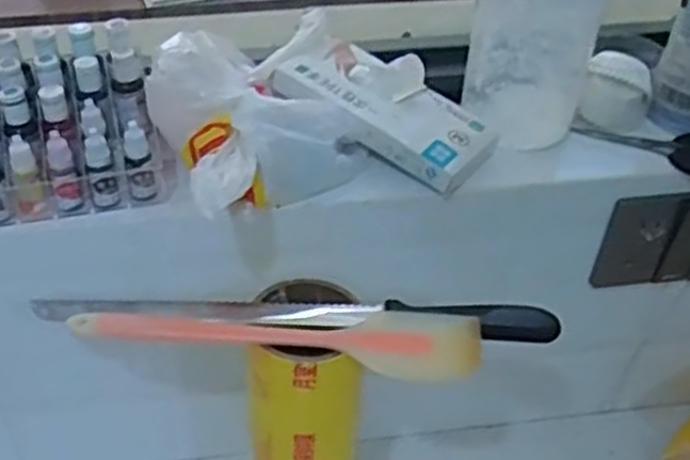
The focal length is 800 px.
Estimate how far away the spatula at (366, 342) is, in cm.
55.3
